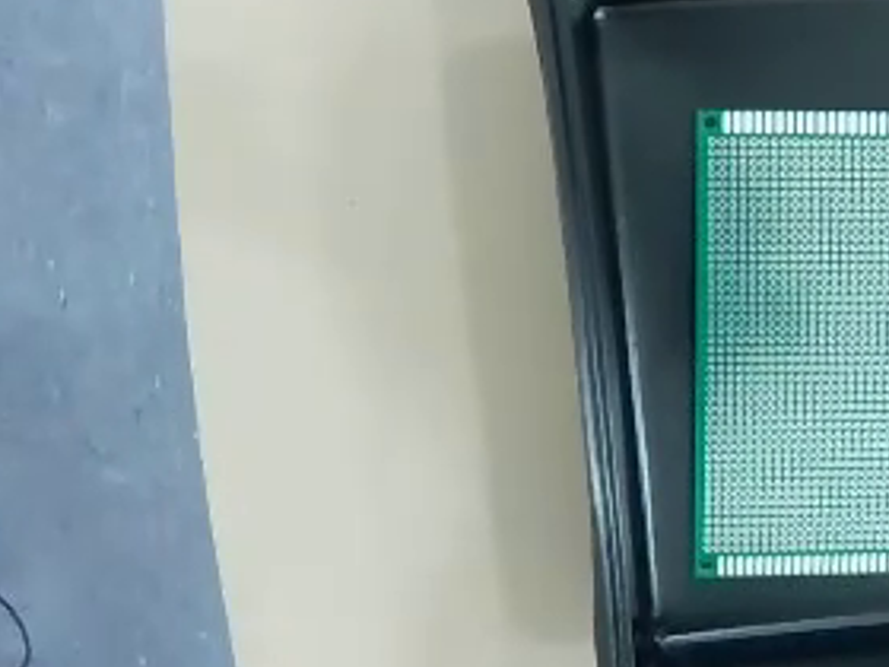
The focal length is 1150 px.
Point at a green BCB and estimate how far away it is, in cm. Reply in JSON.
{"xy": [858, 338], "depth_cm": 27.7}
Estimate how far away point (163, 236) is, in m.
1.147
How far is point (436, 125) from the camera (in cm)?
26.9
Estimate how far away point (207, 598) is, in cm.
125.4
